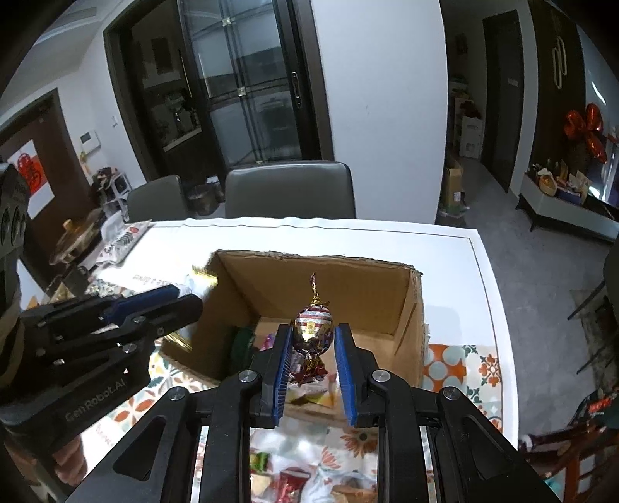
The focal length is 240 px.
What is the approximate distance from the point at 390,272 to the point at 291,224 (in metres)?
0.37

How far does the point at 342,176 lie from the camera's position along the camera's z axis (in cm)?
53.6

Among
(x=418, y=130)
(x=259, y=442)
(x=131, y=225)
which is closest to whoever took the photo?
(x=259, y=442)

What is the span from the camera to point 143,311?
10.4 centimetres

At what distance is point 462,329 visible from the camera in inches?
12.04

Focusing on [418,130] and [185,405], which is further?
[418,130]

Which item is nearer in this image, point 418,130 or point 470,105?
point 418,130

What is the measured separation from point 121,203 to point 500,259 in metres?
3.00

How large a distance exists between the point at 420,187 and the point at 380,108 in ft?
1.57

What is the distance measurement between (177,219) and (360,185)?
3.108ft

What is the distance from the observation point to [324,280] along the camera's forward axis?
0.26m

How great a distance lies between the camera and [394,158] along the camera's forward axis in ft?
3.58

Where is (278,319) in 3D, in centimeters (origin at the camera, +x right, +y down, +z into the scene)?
(-5.2, 8.0, 35.2)

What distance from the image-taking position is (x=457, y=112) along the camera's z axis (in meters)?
2.29

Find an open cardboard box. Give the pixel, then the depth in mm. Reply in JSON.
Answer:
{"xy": [368, 294], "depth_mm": 258}

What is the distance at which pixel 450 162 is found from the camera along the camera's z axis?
1.09m

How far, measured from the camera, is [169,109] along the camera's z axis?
1964mm

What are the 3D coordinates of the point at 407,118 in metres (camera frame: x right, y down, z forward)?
(0.453, -0.707, 0.915)
